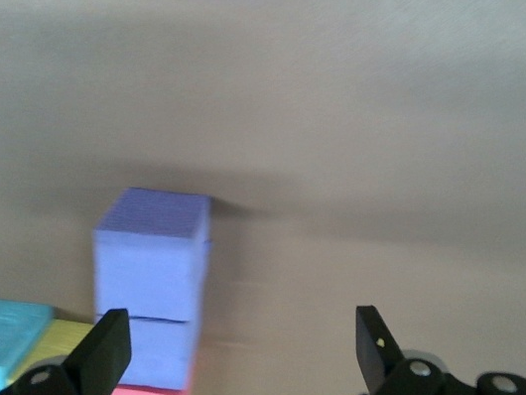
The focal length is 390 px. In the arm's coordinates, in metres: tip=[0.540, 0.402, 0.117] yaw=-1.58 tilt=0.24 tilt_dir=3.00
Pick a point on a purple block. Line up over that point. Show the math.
Purple block: at (151, 237)
Spot straight below the gripper: (257, 196)
Error right in the image ≈ -0.058 m
Error up in the image ≈ 0.001 m
Image right, in the arm's axes = (cos(yaw), sin(yaw)) = (cos(-1.58), sin(-1.58)) = (-0.009, -1.000)
Image up, in the arm's axes = (-sin(yaw), cos(yaw)) = (1.000, -0.009)
Move = error right * image right + error up * image up = -0.058 * (-0.009, -1.000) + 0.001 * (1.000, -0.009) = (0.002, 0.058) m
New position = tip + move = (0.540, 0.402) + (0.002, 0.058) = (0.542, 0.460) m
Length of the move = sqrt(0.002^2 + 0.058^2) = 0.058 m
Lined up before moving (within 0.02 m)? 0.058 >= 0.02, so no
